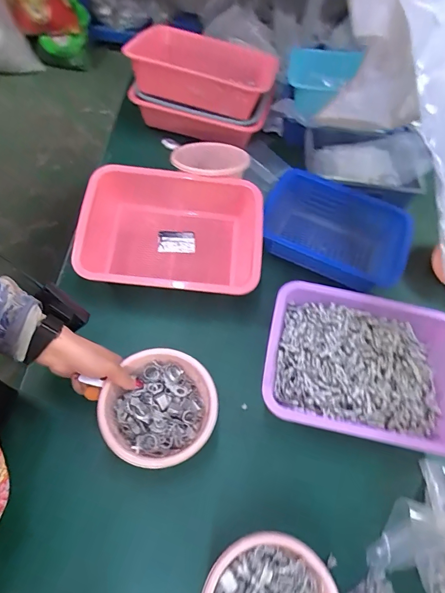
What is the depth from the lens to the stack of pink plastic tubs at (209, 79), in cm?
81.6
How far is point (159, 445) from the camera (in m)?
0.473
